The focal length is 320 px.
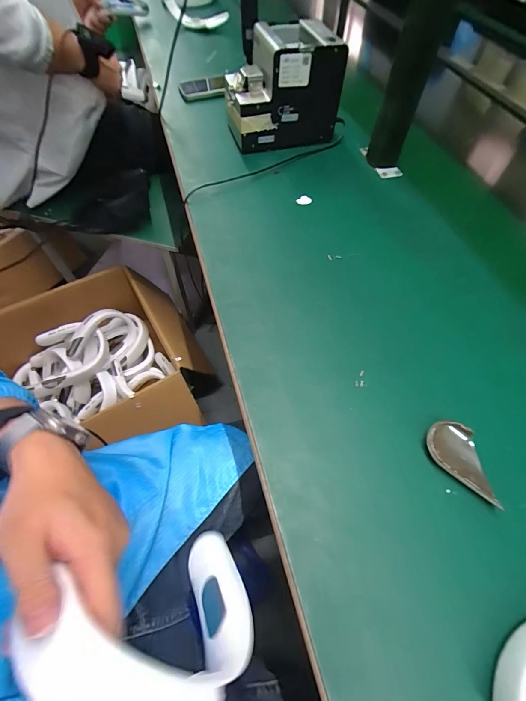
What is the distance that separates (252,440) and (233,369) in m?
0.085

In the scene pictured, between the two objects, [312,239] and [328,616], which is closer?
[328,616]

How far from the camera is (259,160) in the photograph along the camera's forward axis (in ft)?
1.912

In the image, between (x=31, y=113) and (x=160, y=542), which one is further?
(x=31, y=113)

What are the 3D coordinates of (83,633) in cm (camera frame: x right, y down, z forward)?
(-10.3, 16.2, 18.3)

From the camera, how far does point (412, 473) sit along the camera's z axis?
1.013 feet

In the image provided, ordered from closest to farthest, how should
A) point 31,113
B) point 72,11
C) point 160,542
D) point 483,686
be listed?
point 483,686, point 160,542, point 72,11, point 31,113

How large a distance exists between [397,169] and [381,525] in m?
0.592

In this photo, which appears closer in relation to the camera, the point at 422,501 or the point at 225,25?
the point at 422,501

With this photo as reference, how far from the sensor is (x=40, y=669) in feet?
0.570

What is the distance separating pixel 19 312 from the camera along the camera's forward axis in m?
0.968

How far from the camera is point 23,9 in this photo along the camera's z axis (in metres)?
0.525

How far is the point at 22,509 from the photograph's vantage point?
0.691 feet

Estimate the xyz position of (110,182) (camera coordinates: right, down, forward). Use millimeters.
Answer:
(-404, -447, 839)

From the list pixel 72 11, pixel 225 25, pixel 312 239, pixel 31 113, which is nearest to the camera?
pixel 312 239

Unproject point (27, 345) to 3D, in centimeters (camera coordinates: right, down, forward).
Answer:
(-75.4, -1.6, 101.6)

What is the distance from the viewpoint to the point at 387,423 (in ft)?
1.096

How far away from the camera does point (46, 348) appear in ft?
3.530

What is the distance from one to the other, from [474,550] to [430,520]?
0.039 metres

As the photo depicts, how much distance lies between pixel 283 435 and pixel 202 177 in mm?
445

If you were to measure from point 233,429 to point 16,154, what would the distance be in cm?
86.4

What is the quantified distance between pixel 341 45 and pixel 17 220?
0.895m

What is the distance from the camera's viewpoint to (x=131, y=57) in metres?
1.295
